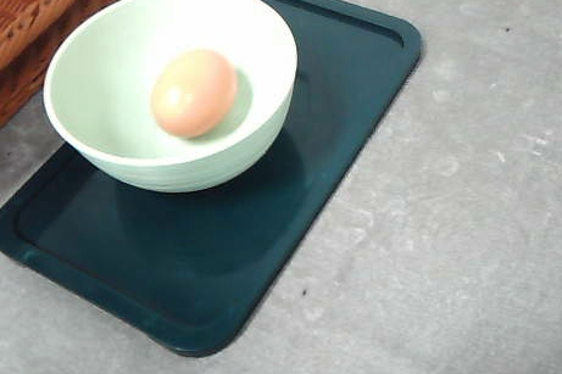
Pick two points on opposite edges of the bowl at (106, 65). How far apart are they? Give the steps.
Physical size ≈ 12.5 cm
Opposite edges: (44, 88), (291, 88)
Size in the image = 291 - 44 = 247 px
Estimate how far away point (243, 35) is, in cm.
33.0
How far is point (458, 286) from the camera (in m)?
0.290
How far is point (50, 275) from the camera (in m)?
0.300
